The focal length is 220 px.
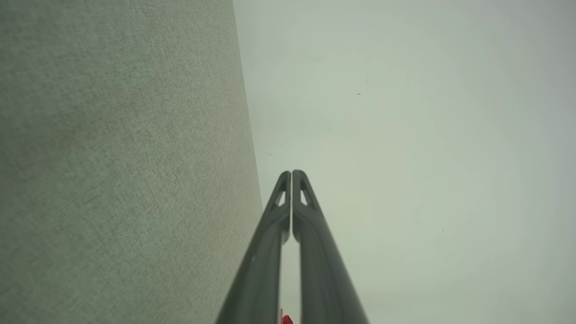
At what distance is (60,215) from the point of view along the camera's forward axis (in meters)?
0.117

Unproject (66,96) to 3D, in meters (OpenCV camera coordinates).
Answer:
(-0.126, -0.042, 0.118)

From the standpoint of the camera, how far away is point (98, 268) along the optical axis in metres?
0.138

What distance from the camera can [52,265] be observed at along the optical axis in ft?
0.371

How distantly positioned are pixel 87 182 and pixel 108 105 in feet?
0.173

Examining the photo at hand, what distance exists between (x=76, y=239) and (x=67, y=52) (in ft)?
0.359

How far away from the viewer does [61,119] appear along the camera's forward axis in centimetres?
11.6

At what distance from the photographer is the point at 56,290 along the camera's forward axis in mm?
114

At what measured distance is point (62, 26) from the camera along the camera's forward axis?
4.44 inches

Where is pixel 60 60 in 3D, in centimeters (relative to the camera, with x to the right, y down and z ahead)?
(-12.7, -6.1, 11.3)

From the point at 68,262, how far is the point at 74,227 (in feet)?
0.067

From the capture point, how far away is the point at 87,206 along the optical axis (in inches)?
5.18

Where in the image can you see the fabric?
(122, 158)

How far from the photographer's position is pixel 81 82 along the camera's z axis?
0.125 m

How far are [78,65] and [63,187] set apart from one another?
73 millimetres
